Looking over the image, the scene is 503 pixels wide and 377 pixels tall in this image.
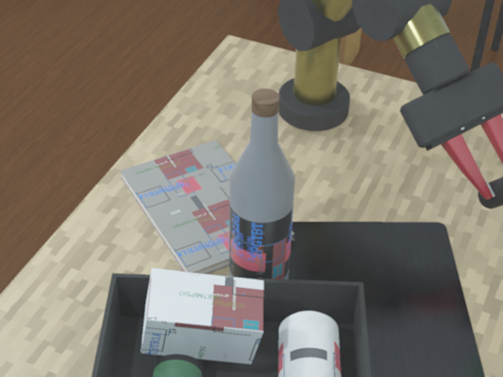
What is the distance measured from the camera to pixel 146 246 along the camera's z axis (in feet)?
3.942

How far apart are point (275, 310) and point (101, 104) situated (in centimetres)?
196.6

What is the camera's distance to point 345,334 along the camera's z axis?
1.090 m

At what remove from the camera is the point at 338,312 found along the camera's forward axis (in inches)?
42.78

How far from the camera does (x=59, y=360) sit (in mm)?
1056

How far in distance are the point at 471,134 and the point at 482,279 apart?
31.3 cm

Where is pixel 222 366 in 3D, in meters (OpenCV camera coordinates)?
(-0.034, 0.211, 1.050)

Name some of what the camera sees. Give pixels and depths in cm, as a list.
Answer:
- box (203, 316): 95.2 cm
- book (188, 203): 124.6 cm

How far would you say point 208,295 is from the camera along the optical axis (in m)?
0.969

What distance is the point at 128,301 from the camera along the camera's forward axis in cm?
108.6

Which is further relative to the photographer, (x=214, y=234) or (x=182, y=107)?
(x=182, y=107)

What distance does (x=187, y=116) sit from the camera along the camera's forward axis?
55.97 inches

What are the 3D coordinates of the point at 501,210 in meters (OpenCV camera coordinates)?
(0.359, 0.031, 1.271)

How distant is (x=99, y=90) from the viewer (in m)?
2.990

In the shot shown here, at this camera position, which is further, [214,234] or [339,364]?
[214,234]

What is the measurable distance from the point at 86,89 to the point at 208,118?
1664 mm

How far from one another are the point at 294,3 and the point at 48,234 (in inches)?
55.08

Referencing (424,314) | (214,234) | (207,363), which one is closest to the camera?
(207,363)
